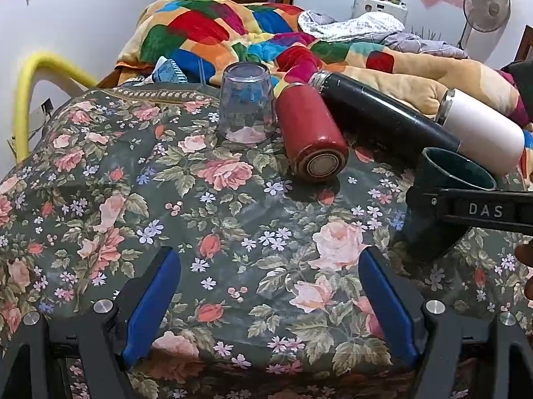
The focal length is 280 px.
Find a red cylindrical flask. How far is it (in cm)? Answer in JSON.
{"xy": [317, 151], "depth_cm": 25.2}
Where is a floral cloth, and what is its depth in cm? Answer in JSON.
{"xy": [270, 344], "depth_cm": 18.1}
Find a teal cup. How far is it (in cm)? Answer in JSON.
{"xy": [425, 236], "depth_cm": 20.1}
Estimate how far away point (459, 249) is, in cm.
23.5
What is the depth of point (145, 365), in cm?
20.4
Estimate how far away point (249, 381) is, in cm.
24.6
